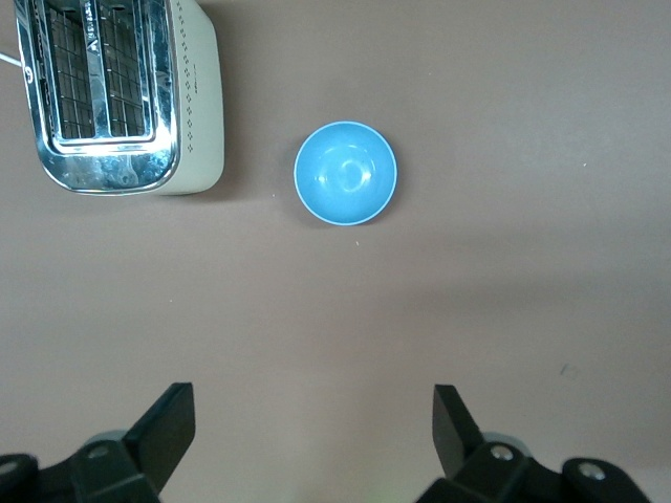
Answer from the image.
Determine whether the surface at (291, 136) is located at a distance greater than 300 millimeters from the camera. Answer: yes
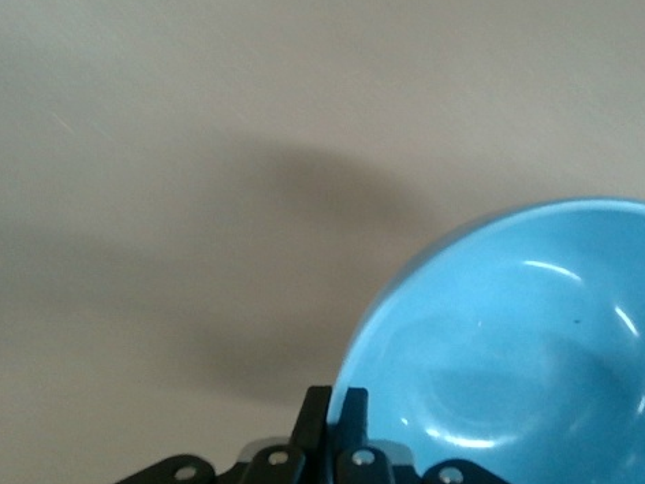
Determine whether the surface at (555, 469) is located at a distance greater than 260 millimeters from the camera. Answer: no
